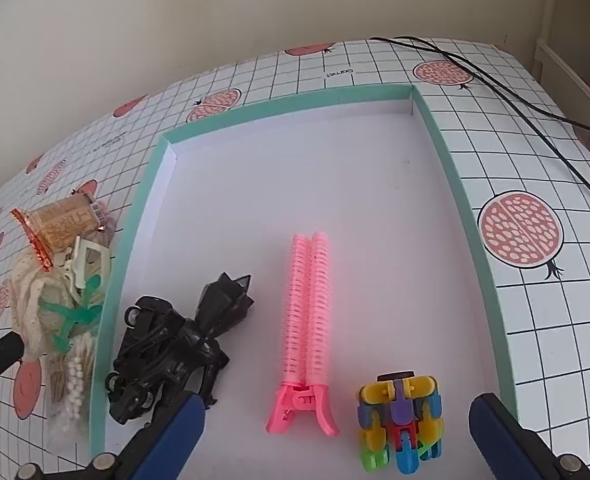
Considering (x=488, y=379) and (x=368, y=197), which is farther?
(x=368, y=197)

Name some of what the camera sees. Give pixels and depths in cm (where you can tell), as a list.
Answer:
- multicoloured block toy (399, 425): 10.1 cm
- black toy car (172, 350): 14.9 cm
- black cable (583, 180)
- pink hair-roller clip (308, 318): 15.0 cm
- mint-rimmed tray (453, 178): 17.3 cm

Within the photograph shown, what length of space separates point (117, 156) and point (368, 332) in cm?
35.6

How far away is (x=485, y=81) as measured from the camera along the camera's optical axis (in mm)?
258

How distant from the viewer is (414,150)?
0.224 m

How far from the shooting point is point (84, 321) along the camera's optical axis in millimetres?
193

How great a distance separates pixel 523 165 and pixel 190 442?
27.1 cm

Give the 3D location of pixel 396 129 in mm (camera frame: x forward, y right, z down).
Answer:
(240, 78, -91)

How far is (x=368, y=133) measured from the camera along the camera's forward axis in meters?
0.243

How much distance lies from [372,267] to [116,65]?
0.546 m

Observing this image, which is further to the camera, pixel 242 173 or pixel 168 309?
pixel 242 173

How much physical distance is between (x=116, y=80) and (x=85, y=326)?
18.38 inches

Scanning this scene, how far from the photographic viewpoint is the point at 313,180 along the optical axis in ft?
0.746

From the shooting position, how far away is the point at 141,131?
1.186 feet

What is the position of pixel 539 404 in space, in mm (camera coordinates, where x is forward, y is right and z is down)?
(114, 127, 80)

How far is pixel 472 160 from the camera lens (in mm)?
212

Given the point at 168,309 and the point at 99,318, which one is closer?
the point at 168,309

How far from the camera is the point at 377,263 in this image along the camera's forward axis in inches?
7.09
